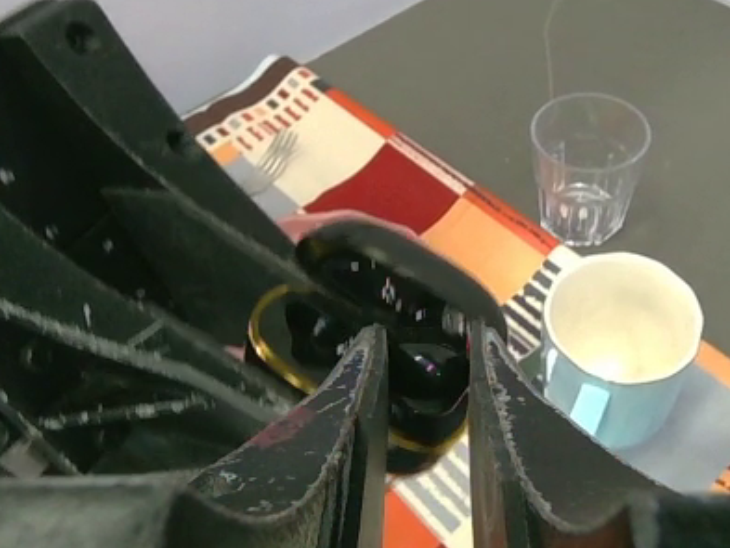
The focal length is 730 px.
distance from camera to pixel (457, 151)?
626 mm.
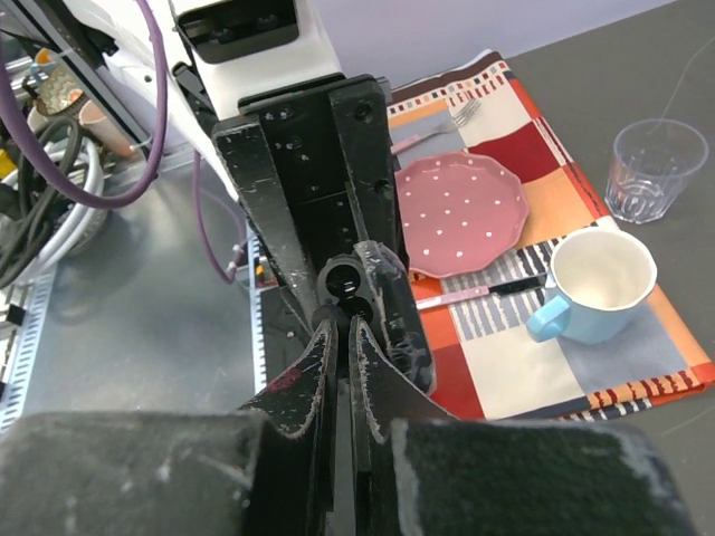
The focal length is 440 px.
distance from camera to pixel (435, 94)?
696 mm.
